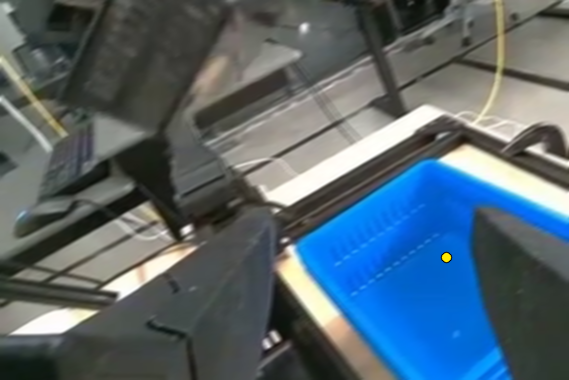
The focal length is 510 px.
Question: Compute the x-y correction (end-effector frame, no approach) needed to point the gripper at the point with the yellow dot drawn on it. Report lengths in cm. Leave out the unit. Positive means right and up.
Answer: (7.0, -14.4)

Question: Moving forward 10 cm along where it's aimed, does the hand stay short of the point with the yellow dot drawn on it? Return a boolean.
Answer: true

